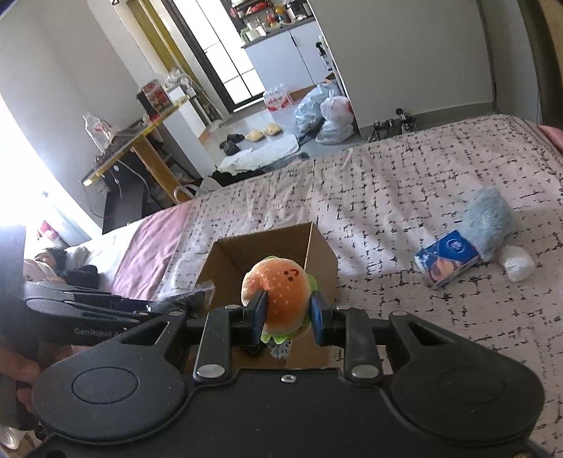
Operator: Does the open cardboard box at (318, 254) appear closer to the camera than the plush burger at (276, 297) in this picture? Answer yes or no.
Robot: no
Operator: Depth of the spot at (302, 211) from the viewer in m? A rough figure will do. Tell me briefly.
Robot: 0.51 metres from the camera.
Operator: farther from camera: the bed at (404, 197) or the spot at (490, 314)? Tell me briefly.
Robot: The more distant is the bed at (404, 197).
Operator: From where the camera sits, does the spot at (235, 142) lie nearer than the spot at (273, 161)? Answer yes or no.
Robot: no
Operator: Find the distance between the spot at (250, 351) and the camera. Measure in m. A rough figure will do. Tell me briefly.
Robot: Close to 0.32 metres.
